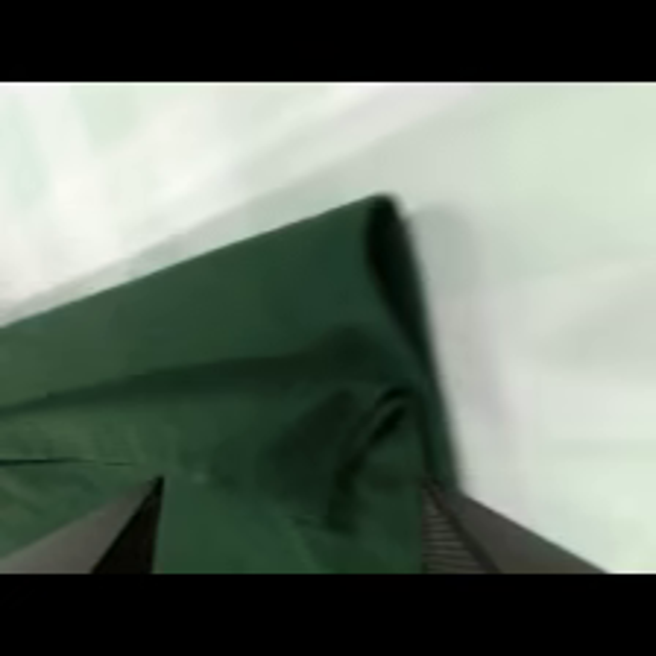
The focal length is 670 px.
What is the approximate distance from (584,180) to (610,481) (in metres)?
0.07

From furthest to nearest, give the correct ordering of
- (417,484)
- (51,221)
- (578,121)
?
(51,221) → (417,484) → (578,121)

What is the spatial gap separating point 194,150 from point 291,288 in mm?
58

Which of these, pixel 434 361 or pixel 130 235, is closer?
pixel 434 361

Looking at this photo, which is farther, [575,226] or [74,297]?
[74,297]

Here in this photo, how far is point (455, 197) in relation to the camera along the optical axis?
0.16m

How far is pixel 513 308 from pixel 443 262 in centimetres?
2.2

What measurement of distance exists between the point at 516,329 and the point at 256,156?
93mm

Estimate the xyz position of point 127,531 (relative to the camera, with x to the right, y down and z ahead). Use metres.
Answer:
(-0.038, 0.040, 0.162)

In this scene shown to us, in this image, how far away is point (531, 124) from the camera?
14.4cm

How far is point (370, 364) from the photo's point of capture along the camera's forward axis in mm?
201

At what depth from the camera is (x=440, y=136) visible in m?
0.16

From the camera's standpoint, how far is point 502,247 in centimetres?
15.9

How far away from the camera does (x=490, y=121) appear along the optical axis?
0.15 meters

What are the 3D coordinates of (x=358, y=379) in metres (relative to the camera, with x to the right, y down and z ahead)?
(0.022, 0.005, 0.204)

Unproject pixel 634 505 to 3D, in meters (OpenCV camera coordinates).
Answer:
(0.084, 0.034, 0.162)

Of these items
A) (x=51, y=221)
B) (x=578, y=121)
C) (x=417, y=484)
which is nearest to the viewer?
(x=578, y=121)

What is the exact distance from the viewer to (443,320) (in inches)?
7.05

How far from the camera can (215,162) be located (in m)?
0.22

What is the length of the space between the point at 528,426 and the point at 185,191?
0.448 feet

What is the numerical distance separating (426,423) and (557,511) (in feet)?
0.14

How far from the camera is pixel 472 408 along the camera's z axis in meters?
0.18

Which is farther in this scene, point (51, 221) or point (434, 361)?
point (51, 221)
